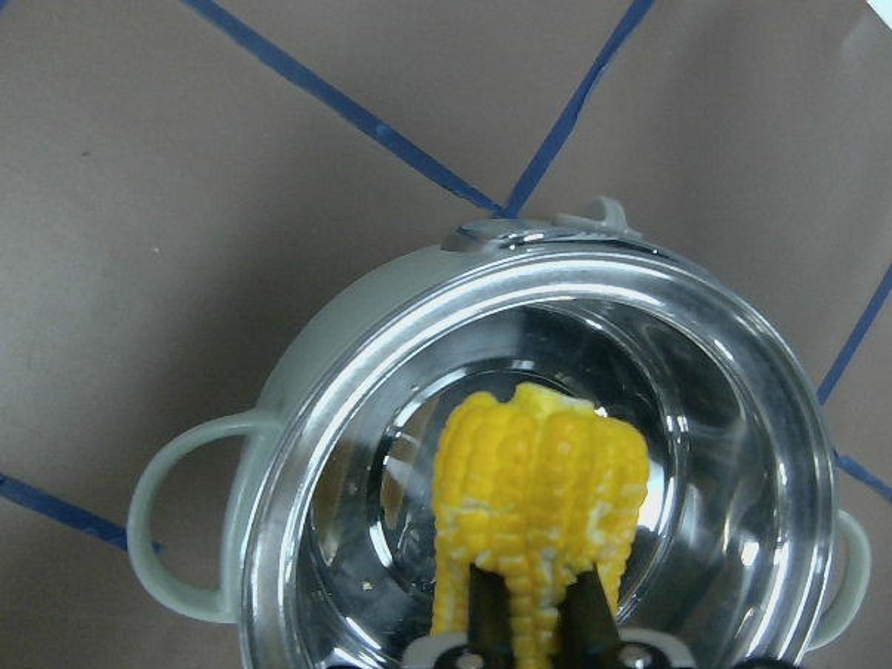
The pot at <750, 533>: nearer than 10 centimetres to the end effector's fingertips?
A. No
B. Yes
A
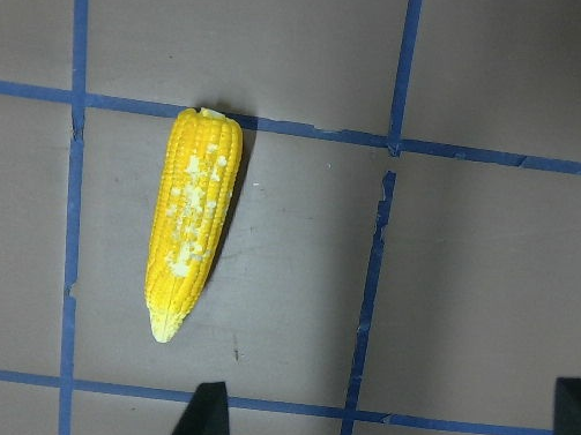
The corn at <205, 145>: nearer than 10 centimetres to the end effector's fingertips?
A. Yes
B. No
B
